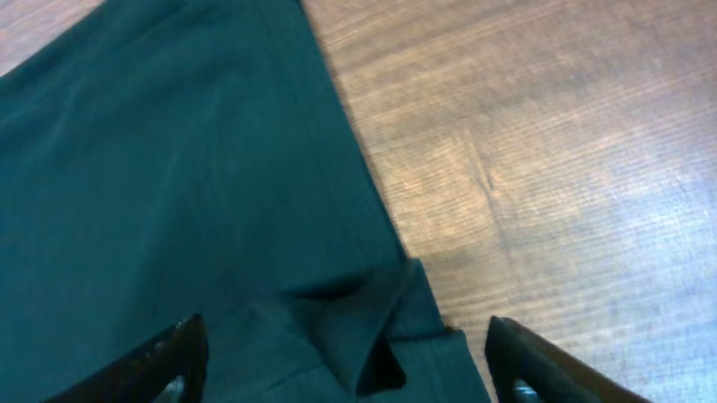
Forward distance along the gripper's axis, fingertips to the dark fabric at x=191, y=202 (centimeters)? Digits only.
9.8

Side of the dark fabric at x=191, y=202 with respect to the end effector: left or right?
left

